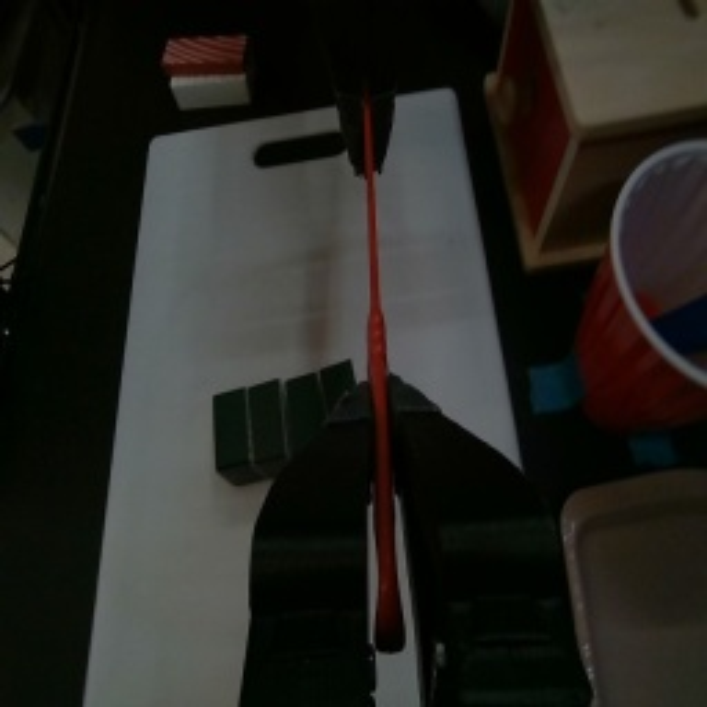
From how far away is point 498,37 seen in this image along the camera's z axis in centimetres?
40.4

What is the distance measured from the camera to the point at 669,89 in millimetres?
234

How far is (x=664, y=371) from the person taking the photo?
0.197m

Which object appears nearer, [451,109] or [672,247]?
[672,247]

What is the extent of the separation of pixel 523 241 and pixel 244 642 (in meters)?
0.276

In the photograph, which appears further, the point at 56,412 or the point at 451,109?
the point at 451,109

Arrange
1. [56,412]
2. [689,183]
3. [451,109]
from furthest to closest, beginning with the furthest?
[451,109]
[56,412]
[689,183]

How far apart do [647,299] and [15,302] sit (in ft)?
1.569

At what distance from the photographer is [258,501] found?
0.933ft

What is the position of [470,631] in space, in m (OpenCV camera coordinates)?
(0.018, 0.033, 0.069)

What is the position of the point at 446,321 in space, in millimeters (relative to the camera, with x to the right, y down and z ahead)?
(65, -18, 315)

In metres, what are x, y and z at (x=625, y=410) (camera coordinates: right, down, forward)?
(0.154, 0.024, 0.245)

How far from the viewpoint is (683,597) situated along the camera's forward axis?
245mm

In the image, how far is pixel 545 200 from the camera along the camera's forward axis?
0.291 m

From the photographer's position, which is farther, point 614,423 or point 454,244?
point 454,244

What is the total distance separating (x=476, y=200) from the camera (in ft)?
1.137

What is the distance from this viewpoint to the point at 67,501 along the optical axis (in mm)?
296

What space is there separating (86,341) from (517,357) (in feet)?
1.071

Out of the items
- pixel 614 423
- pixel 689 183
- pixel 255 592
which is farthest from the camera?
pixel 614 423

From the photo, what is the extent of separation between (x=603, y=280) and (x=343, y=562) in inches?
8.25

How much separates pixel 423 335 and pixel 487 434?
0.069 metres

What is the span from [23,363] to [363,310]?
26.8cm

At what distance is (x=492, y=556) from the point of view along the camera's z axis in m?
0.071
